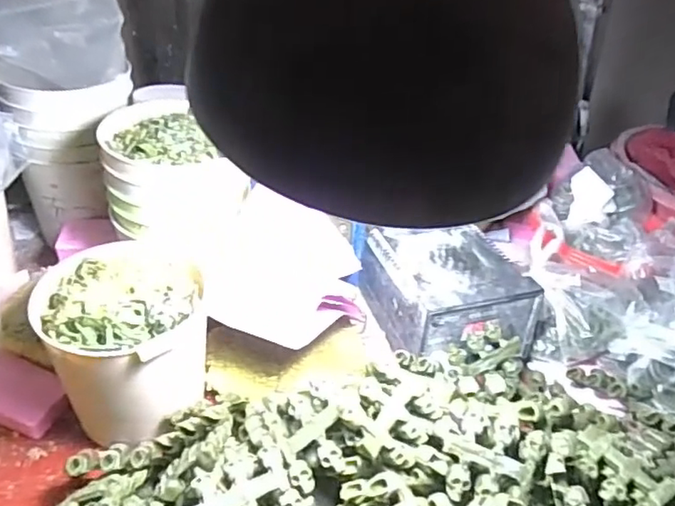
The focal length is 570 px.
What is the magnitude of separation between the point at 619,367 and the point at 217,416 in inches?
14.24

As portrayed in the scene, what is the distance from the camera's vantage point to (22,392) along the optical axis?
464 millimetres

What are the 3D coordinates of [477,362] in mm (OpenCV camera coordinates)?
(119, 93, 482)

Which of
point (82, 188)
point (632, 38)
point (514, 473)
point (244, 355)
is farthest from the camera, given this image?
point (632, 38)

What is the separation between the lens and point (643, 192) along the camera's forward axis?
0.611 m

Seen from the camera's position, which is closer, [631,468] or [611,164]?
[631,468]

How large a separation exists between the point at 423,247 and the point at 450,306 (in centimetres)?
8.7

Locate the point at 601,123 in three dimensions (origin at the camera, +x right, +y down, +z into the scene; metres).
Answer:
(0.611, -0.300, 1.316)

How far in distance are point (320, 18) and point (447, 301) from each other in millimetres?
310

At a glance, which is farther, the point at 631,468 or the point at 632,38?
the point at 632,38

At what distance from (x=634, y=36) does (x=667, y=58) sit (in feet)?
0.267

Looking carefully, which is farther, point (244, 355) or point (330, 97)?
point (244, 355)

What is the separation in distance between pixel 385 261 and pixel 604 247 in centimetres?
22.9

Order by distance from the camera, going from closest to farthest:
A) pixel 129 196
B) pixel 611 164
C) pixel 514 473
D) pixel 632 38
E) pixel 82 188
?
1. pixel 514 473
2. pixel 129 196
3. pixel 82 188
4. pixel 611 164
5. pixel 632 38

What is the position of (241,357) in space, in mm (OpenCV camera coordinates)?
(-81, 88, 482)

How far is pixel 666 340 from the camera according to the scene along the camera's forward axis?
48.2cm

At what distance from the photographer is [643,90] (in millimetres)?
1239

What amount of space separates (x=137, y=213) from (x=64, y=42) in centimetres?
15.4

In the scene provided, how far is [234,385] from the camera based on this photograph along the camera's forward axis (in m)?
0.457

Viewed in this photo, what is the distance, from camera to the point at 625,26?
1.195 m

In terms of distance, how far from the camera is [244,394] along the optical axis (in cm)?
45.2

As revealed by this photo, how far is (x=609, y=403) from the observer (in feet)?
1.654

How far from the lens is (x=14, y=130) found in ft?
1.609
